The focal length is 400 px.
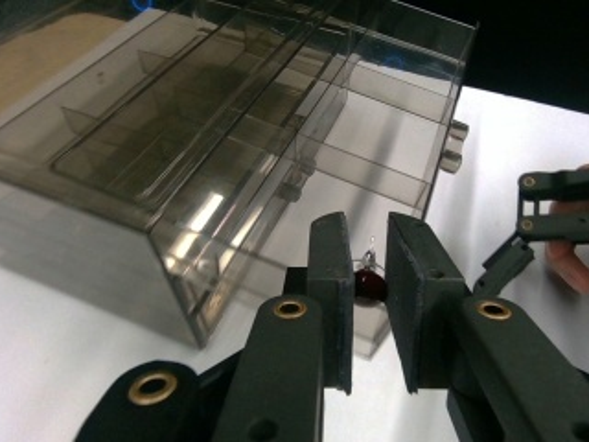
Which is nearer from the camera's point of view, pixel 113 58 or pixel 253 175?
pixel 253 175

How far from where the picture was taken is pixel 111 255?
15.5cm

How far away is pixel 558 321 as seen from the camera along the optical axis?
221 millimetres

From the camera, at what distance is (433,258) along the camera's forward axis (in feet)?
0.26

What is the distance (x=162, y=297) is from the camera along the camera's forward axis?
169 millimetres

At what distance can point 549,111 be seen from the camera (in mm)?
349

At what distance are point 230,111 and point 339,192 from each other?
127mm

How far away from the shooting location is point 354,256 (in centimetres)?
24.6

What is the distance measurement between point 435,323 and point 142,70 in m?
0.29

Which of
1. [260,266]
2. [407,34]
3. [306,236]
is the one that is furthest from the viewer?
[407,34]

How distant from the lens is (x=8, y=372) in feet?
0.67

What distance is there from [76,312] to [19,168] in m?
0.10

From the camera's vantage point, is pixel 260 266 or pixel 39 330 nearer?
pixel 260 266

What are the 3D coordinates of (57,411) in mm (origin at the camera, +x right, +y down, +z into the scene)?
(-108, 87, 192)

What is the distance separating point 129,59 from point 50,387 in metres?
0.21

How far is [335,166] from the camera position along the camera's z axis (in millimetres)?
190

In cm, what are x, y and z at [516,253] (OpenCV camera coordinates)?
(10.9, 1.6, 18.6)
